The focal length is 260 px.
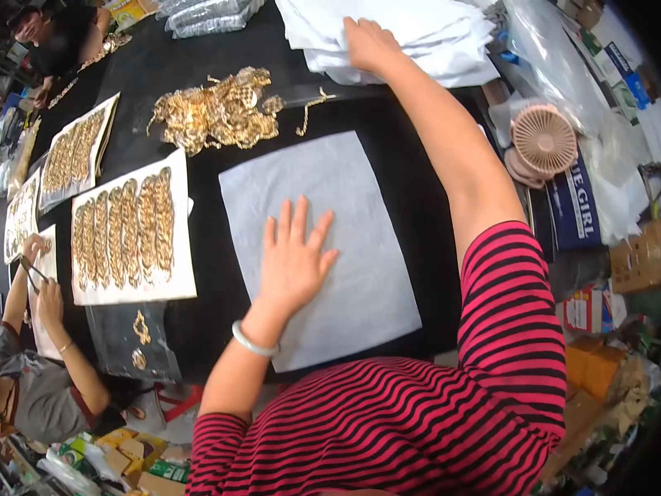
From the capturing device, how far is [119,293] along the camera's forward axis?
0.38m

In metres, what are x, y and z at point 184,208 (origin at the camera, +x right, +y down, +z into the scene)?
(-0.251, -0.069, 0.385)

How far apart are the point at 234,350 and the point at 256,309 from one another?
6.8cm

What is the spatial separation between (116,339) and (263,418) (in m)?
0.38

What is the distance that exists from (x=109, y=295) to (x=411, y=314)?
23.43 inches

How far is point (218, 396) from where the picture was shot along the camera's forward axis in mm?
287

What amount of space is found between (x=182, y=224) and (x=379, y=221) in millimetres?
331

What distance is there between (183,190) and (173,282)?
0.544 ft

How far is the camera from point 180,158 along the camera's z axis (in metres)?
0.40

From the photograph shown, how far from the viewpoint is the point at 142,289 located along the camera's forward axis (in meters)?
0.38

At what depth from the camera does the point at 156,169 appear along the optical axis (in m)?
0.40

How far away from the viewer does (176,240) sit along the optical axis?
1.261 feet

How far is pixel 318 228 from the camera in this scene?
1.250ft

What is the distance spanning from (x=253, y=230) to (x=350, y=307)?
19.4 centimetres

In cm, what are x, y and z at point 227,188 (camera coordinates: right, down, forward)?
(-17.4, -10.3, 40.1)

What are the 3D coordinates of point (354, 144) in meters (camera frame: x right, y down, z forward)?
(0.044, -0.176, 0.406)

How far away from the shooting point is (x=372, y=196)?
0.40 meters

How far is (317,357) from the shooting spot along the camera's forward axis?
0.37 metres
